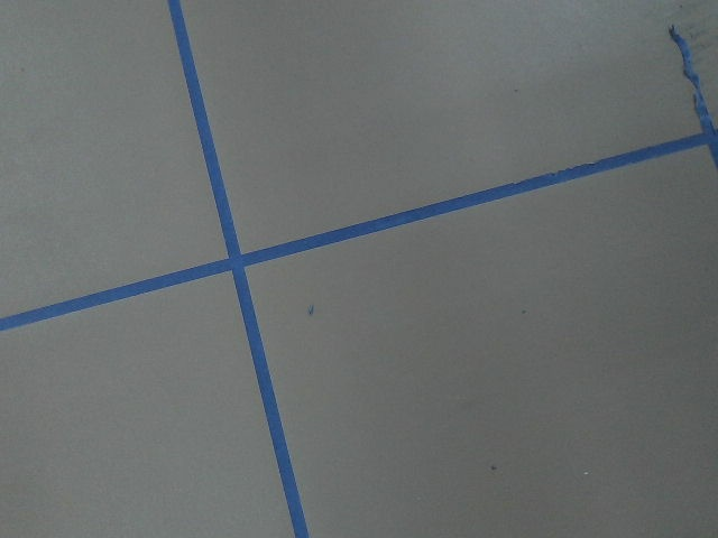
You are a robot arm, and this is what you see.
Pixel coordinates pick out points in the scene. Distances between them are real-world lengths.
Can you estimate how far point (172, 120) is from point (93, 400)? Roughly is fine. 24 centimetres.
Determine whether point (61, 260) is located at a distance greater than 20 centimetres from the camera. Yes.
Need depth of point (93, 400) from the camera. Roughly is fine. 41 centimetres.
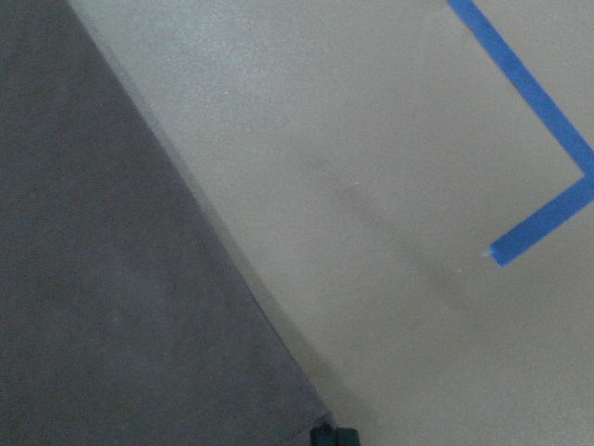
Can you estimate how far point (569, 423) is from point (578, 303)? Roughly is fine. 5 centimetres.
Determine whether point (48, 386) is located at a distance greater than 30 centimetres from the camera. No.
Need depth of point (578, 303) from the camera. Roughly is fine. 17 centimetres.
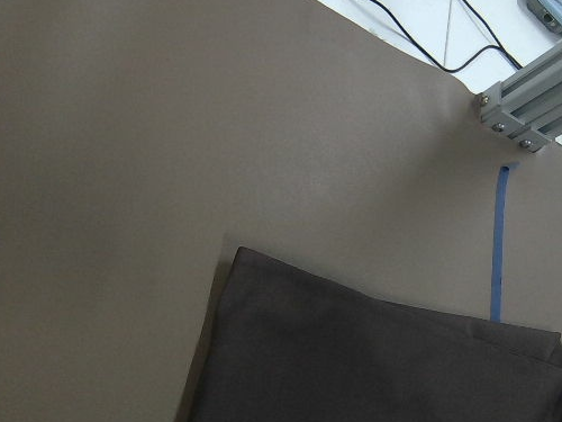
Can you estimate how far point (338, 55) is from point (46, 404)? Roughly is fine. 30 centimetres.
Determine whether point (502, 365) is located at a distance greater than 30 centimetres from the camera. Yes.
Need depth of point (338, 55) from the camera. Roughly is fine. 39 centimetres.
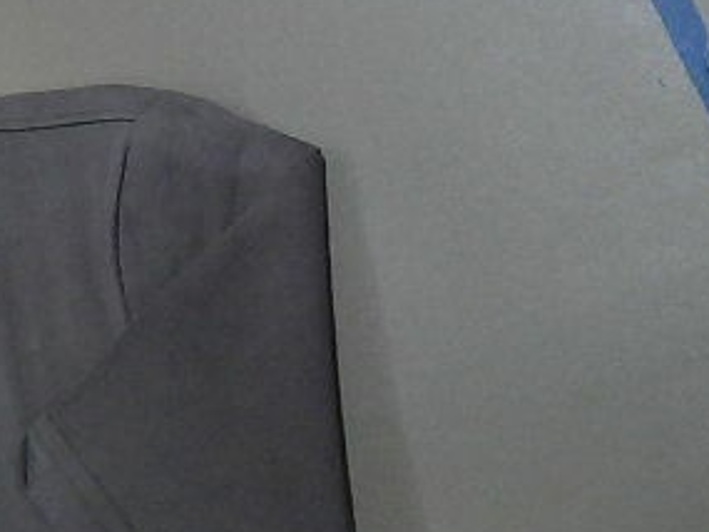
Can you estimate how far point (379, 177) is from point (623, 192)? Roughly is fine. 8 centimetres.
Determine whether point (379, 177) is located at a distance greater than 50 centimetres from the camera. No.
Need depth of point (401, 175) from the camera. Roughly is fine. 36 centimetres.
